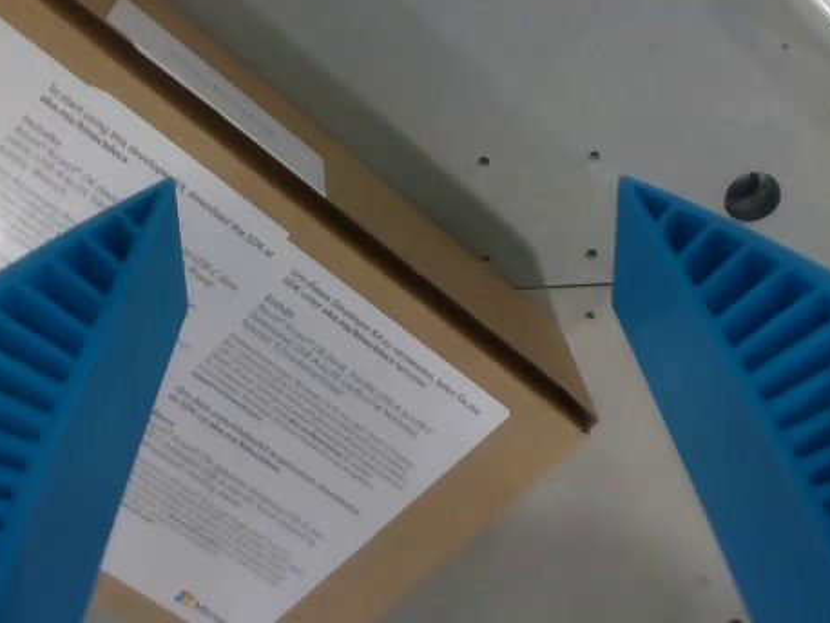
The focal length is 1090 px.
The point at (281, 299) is 0.060 m above the tabletop.
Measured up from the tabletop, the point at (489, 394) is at 0.061 m.
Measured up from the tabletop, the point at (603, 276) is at 0.000 m.
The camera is 0.328 m above the tabletop.
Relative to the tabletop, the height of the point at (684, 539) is 0.000 m.
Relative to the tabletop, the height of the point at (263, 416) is 0.060 m.
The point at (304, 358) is 0.060 m above the tabletop.
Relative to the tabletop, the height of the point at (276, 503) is 0.060 m.
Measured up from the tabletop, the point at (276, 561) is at 0.060 m.
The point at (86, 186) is 0.059 m above the tabletop.
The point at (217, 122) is 0.053 m above the tabletop.
